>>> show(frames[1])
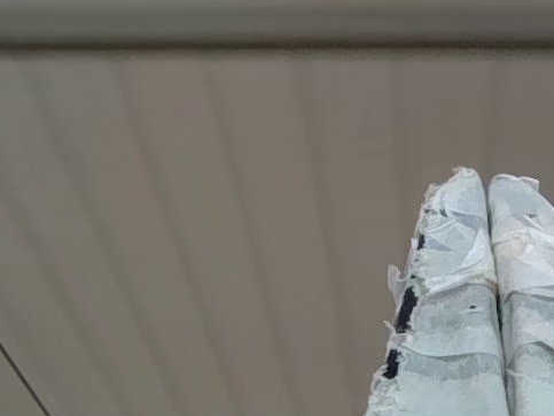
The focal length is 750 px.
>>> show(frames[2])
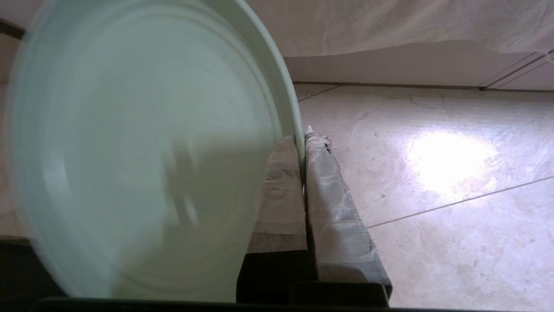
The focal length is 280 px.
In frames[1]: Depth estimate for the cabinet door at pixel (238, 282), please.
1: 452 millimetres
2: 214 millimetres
1

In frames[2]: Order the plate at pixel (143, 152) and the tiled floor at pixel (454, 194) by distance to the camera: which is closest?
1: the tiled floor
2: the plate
2

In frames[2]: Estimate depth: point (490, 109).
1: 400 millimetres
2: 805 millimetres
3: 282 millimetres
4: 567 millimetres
4

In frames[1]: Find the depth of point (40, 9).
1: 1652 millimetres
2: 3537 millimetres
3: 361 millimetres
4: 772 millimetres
3

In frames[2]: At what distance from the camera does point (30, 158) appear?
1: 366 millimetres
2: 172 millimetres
2

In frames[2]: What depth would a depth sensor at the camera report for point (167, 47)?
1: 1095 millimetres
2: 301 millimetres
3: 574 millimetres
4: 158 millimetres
4

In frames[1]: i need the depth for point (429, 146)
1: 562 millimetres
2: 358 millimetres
2

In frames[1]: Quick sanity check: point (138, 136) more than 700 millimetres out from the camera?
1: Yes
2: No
2

